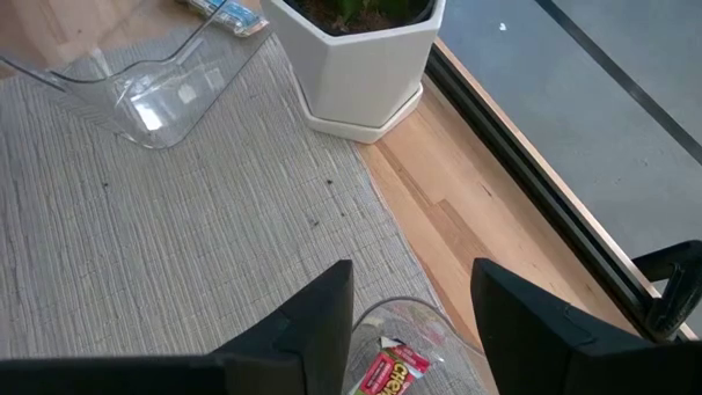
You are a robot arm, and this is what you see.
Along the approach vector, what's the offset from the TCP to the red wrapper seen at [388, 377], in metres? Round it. Estimated 0.11m.
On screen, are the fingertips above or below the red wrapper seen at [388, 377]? The fingertips appear above the red wrapper seen at [388, 377] in the 2D image.
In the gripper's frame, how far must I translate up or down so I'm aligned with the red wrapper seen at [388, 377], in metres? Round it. It's 0.15m down.
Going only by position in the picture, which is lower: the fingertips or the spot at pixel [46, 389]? The spot at pixel [46, 389] is lower in the picture.
